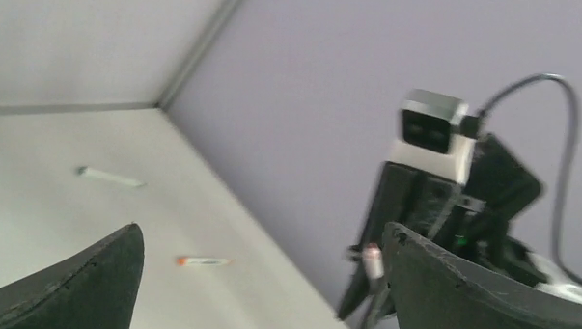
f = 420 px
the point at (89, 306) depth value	98 mm
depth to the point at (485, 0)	717 mm
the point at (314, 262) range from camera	897 mm
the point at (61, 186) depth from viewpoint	587 mm
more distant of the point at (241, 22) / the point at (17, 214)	The point at (241, 22)
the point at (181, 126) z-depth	974 mm
